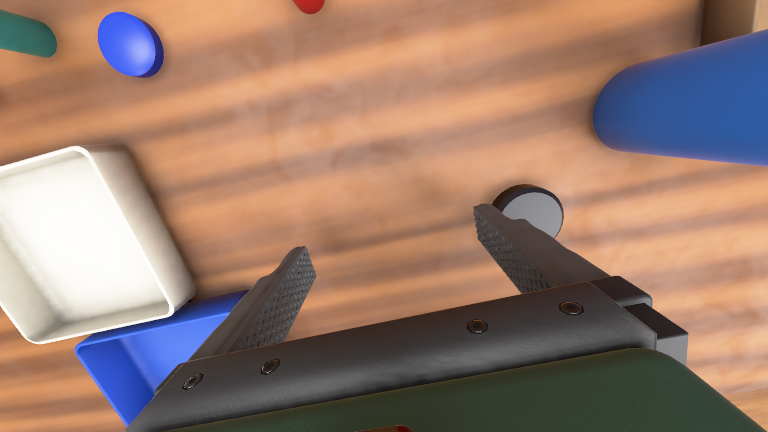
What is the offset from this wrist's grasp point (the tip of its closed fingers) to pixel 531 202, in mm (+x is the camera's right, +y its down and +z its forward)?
(98, -27, 10)

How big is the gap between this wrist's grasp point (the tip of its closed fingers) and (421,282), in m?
0.066

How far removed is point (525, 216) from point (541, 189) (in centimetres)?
2.1

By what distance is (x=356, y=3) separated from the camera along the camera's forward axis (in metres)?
0.175

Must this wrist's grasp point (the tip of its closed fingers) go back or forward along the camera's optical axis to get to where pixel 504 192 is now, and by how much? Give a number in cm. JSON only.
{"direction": "forward", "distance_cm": 2.1}

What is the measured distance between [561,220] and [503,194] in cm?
4.3

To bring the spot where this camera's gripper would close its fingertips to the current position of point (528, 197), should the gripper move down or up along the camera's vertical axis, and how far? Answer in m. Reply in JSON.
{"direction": "up", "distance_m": 0.030}

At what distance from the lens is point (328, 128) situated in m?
0.197

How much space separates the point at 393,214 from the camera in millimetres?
215

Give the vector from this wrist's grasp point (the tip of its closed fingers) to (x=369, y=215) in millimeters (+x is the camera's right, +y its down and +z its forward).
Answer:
(-16, -18, 31)

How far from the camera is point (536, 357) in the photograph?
5.3 centimetres

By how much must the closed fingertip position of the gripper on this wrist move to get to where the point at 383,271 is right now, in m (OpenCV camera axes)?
(-0.005, 0.028, 0.045)

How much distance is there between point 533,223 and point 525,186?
1.06 inches

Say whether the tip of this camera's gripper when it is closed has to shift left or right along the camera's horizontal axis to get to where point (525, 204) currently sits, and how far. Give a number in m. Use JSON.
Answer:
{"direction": "right", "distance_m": 0.094}

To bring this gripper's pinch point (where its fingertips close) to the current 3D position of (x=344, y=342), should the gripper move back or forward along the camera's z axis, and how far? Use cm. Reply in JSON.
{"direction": "back", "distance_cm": 11.5}

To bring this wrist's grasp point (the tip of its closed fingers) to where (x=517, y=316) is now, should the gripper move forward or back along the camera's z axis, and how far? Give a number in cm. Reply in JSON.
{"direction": "back", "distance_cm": 12.1}

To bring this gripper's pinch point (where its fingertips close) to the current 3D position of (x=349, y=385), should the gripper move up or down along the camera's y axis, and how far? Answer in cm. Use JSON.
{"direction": "down", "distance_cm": 1.7}

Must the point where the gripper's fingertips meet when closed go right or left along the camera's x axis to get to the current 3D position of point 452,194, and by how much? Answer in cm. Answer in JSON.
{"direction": "right", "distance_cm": 4.6}

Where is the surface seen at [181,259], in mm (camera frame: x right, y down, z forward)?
(-163, 35, 226)

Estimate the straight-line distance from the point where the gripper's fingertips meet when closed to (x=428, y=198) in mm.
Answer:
50
